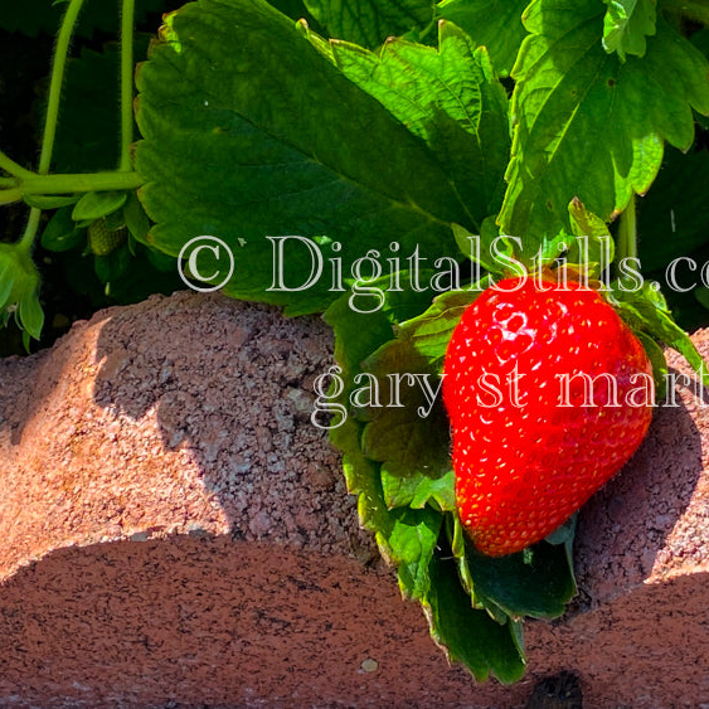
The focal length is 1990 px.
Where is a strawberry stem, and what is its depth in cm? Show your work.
Location: (626, 234)
Opposite edges: (620, 275), (634, 194)
Size in pixels = sqrt((634 - 620)^2 + (275 - 194)^2) = 82 px
True size ≈ 1.3 cm
Distance from the camera = focal length * true size / size in pixels = 1990 * 1.3 / 82 = 31.5 cm
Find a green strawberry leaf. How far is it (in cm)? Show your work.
Location: (360, 470)
Opposite edges: (335, 301), (411, 596)
Size in pixels = sqrt((411 - 335)^2 + (596 - 301)^2) = 305 px
True size ≈ 4.5 cm
Distance from the camera = focal length * true size / size in pixels = 1990 * 4.5 / 305 = 29.4 cm
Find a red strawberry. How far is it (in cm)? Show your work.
Location: (539, 406)
Opposite edges: (504, 554), (567, 280)
Size in pixels = sqrt((567 - 504)^2 + (554 - 280)^2) = 281 px
True size ≈ 4.1 cm
Distance from the camera = focal length * true size / size in pixels = 1990 * 4.1 / 281 = 29.0 cm
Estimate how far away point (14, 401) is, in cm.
33.3
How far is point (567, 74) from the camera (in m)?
0.307
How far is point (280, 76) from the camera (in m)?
0.308
